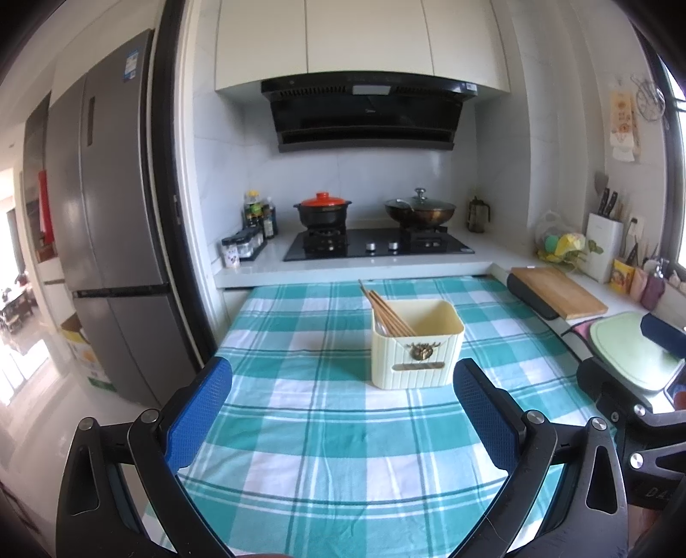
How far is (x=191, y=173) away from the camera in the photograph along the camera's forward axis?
70.1cm

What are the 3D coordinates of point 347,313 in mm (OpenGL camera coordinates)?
(18, -81, -733)

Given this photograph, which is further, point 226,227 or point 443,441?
point 226,227

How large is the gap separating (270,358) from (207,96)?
96.2 cm

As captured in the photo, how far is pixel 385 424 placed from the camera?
0.40 meters

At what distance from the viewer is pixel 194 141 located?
2.298ft

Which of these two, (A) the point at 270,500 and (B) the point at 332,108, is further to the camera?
(B) the point at 332,108

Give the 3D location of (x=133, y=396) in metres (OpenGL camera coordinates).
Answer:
(-1.279, -0.690, -1.144)

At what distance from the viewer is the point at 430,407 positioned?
421 mm

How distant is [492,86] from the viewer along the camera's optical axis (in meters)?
0.77

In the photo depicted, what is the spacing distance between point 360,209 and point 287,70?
2.671 ft

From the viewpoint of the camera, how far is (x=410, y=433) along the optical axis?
0.38m

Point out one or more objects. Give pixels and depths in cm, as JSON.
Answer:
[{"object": "cream holder", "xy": [416, 344], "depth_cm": 41.9}, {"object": "checked desk", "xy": [326, 451], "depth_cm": 35.6}]

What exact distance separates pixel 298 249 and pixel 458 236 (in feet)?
2.55

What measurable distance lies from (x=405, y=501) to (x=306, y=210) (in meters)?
1.03

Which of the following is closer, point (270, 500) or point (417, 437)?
point (270, 500)

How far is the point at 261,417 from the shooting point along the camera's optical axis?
41.7 cm

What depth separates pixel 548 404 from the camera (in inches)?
14.06
